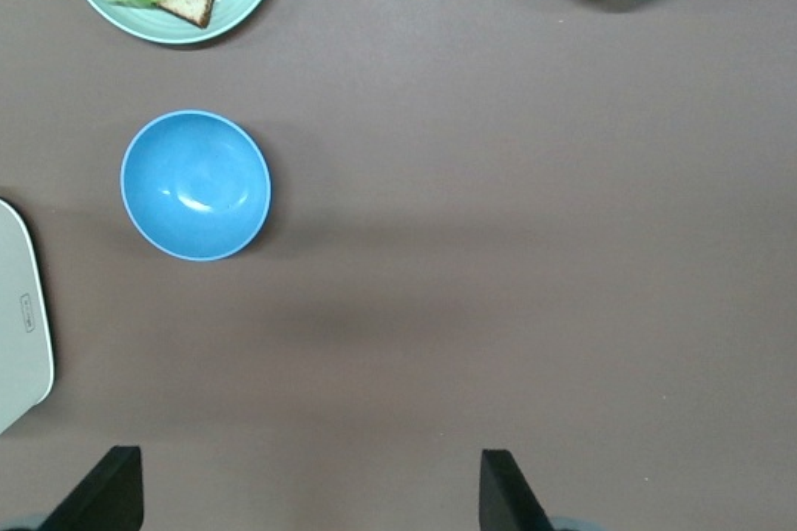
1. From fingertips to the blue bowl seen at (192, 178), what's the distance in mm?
436 mm
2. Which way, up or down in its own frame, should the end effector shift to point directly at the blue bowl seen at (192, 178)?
up
